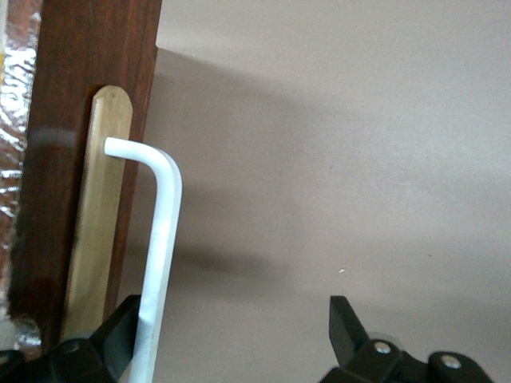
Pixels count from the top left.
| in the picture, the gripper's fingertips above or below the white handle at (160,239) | below |
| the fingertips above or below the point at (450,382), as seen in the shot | above |
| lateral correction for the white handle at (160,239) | left |
